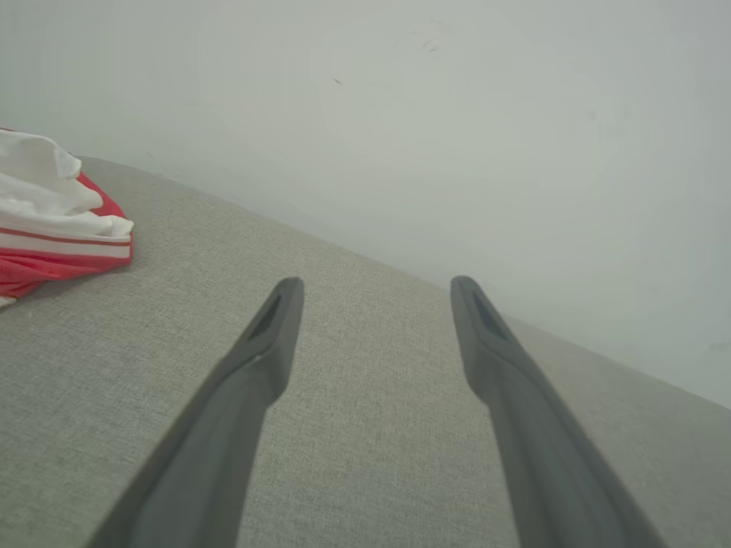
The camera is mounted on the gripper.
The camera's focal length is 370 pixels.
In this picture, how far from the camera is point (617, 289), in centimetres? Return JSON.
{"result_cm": 64.2}

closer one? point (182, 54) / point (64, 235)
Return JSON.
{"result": "point (64, 235)"}

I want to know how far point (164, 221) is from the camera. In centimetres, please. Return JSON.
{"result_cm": 38.4}

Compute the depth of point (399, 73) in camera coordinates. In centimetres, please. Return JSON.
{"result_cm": 52.6}

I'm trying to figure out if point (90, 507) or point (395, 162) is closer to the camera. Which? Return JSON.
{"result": "point (90, 507)"}

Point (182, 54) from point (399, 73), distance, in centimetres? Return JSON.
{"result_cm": 32.8}

